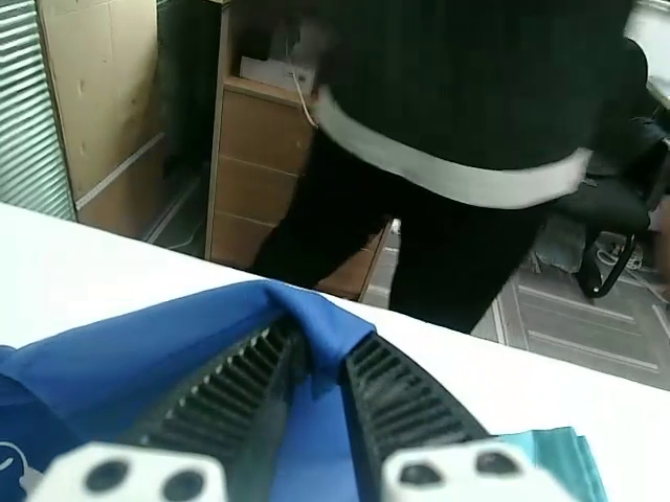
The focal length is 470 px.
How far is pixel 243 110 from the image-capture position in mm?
1251

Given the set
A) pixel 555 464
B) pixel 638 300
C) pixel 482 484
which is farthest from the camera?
pixel 638 300

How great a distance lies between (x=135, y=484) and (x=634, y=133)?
6.229 ft

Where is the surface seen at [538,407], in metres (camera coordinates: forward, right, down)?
(0.452, 0.185, 0.149)

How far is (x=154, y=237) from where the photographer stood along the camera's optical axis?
1611mm

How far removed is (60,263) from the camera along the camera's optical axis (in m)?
0.458

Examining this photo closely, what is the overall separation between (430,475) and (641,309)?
2027 mm

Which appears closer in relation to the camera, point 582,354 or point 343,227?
point 343,227

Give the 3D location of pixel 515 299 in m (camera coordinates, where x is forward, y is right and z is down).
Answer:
(1.661, 0.600, 0.170)

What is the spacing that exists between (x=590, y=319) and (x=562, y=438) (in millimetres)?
1505

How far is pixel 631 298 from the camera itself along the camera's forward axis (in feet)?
5.917

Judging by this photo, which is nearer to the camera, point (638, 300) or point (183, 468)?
point (183, 468)

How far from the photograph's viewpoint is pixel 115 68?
140.8 centimetres

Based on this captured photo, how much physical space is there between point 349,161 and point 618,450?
0.478 meters

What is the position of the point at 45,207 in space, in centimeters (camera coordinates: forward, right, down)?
(118.7, -74.9, -11.0)

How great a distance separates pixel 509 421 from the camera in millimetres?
432

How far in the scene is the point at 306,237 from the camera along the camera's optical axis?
84.4 centimetres

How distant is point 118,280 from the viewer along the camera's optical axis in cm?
45.7

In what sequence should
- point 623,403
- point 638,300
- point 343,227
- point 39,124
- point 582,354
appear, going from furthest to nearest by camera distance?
point 638,300, point 582,354, point 39,124, point 343,227, point 623,403

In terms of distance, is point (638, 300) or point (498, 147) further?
point (638, 300)

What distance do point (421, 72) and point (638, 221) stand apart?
4.368 ft

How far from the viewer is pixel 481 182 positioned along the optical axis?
1.880 ft
